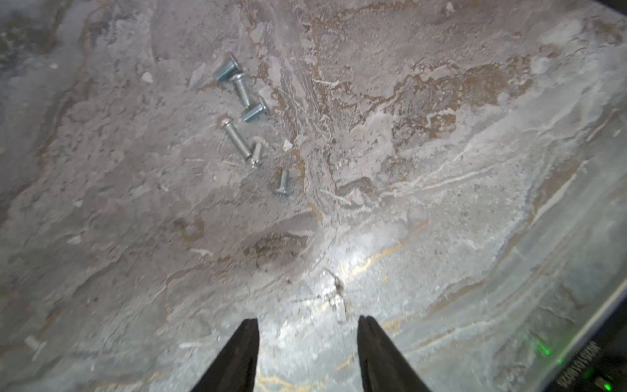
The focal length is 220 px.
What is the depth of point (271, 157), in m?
0.132
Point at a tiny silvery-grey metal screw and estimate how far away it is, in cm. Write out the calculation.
Position in the image: (232, 68)
Edge pixels: (214, 74), (237, 61)
Apparent size = √((237 − 214)² + (74 − 61)²) = 26 px
Real size ≈ 1.4 cm
Depth = focal length × real size / apparent size = 220 × 1.4 / 26 = 11.8 cm
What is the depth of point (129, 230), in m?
0.123
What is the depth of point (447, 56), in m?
0.144
